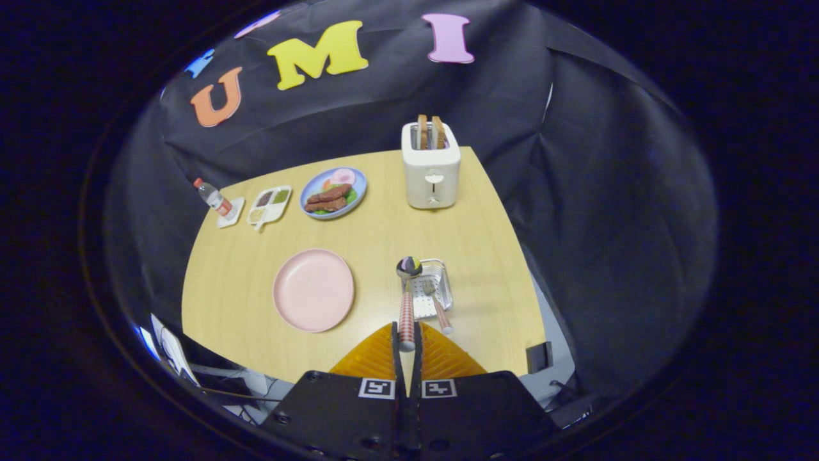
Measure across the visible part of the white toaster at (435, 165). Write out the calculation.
Physical size ≈ 11.0 cm
Edge pixels: (404, 165), (459, 165)
Apparent size = 459 - 404 = 55 px
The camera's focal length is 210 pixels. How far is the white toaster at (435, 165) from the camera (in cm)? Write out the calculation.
Distance = focal length · physical size / apparent size = 210 · 11.0 / 55 = 42.0 cm
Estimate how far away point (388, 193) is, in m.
0.559
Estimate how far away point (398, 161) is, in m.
0.652
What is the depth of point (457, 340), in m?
0.323
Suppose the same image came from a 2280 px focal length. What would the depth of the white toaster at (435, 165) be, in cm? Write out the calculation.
Distance = focal length · physical size / apparent size = 2280 · 11.0 / 55 = 456.0 cm
